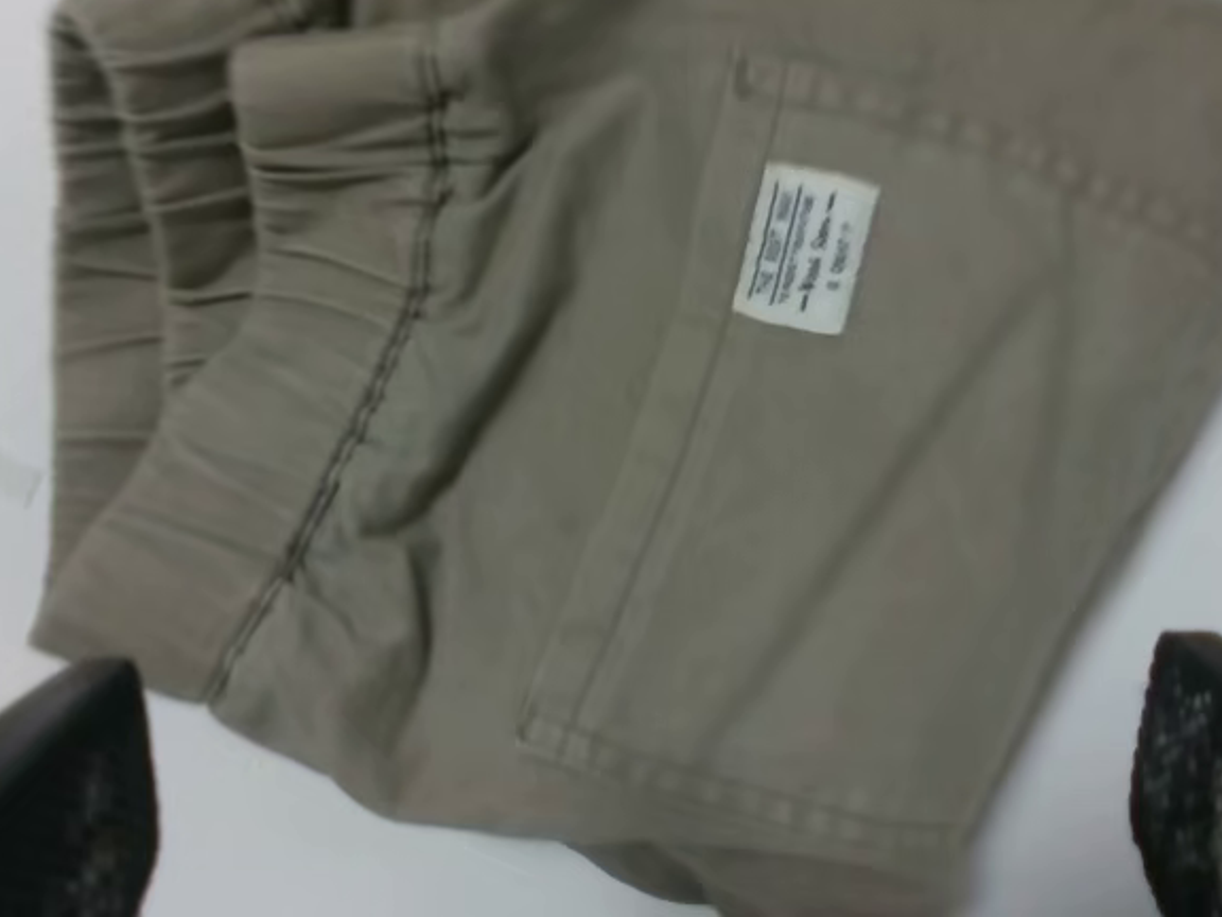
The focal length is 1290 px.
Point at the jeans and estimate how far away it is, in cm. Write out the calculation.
Location: (620, 431)
Edge pixels: (56, 407), (1210, 407)
Span in pixels = 1210 − 56 = 1154 px
Real span ≈ 30.4 cm
Distance from the camera = focal length × real span / span in pixels = 1290 × 30.4 / 1154 = 34.0 cm
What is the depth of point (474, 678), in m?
0.307
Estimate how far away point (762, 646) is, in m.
0.319
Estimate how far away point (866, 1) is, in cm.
32.9
